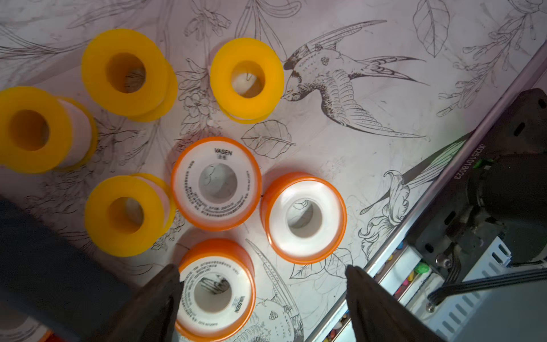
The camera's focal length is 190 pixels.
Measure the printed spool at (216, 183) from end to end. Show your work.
Physical size ≈ 6.9 cm
Edges: (203, 139), (230, 228)
Size in pixels = √((230 − 203)² + (228 − 139)²) = 93 px
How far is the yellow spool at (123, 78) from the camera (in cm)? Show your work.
Physical size ≈ 5.8 cm
Edges: (94, 100), (161, 53)
Size in pixels = √((161 − 94)² + (100 − 53)²) = 82 px
Distance = focal length × physical size ÷ size in pixels = 190 × 5.8 ÷ 82 = 13.4 cm
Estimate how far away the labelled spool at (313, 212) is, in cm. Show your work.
Physical size ≈ 6.9 cm
Edges: (265, 232), (343, 201)
Size in pixels = √((343 − 265)² + (232 − 201)²) = 84 px
Distance = focal length × physical size ÷ size in pixels = 190 × 6.9 ÷ 84 = 15.6 cm
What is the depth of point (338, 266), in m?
0.192
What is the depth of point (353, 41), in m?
0.180
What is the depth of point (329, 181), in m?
0.186
